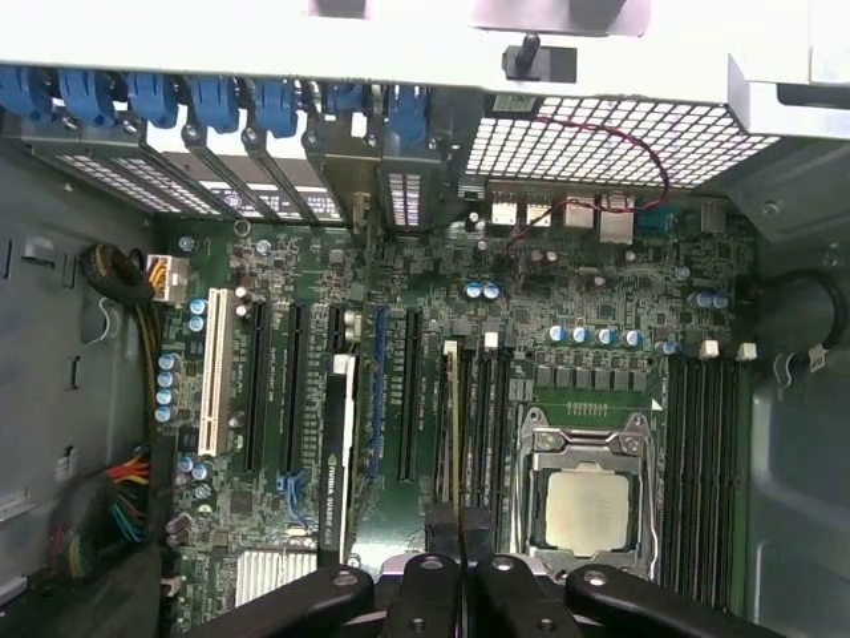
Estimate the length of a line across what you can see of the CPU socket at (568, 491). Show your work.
Actual size: about 7.4 cm
Opposite edges: (517, 489), (655, 495)
Apparent size = sqrt((655 - 517)^2 + (495 - 489)^2) = 138 px
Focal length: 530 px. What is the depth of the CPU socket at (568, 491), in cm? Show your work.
Depth = focal length * actual size / apparent size = 530 * 7.4 / 138 = 28.4 cm
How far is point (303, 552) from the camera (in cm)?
27.5
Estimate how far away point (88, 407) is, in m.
0.233
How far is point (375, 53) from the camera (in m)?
0.135
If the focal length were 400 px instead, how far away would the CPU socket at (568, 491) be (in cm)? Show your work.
Depth = focal length * actual size / apparent size = 400 * 7.4 / 138 = 21.4 cm
